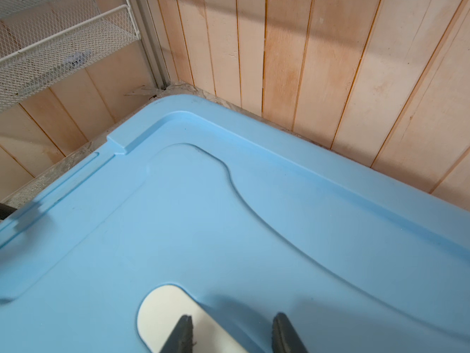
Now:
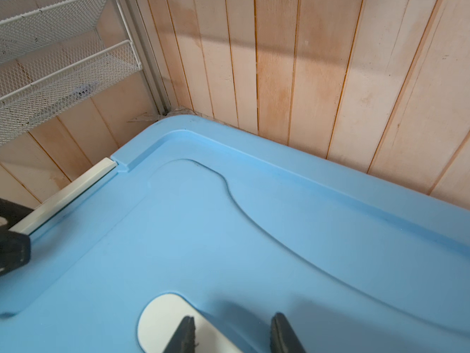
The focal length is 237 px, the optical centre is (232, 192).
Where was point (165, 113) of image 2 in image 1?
[164, 87]
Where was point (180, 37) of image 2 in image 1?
[182, 4]
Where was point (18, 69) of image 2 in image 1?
[4, 31]
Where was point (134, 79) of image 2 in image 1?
[132, 49]
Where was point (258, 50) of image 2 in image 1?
[268, 25]
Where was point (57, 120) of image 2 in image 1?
[49, 92]
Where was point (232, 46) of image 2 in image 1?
[239, 18]
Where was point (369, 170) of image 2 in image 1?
[374, 161]
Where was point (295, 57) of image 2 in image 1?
[308, 36]
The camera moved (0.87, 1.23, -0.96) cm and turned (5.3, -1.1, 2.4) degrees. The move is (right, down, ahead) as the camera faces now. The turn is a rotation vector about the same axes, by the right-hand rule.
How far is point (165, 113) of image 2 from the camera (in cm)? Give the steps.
In image 1: (164, 87)
Lens distortion: small, but non-square pixels can throw off triangulation
Estimated depth: about 60.8 cm
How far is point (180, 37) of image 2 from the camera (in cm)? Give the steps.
In image 1: (182, 4)
Lens distortion: small, but non-square pixels can throw off triangulation
Estimated depth: about 44.9 cm
